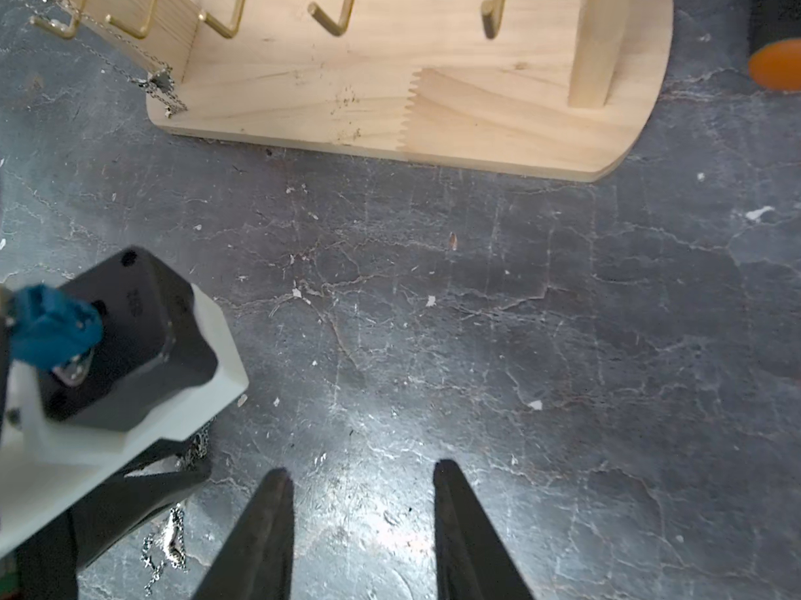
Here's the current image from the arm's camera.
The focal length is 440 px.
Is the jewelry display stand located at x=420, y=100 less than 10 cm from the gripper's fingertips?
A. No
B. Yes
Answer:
A.
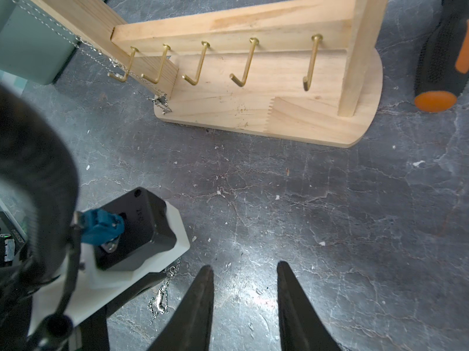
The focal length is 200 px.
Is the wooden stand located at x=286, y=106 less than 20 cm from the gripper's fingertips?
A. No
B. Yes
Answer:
B.
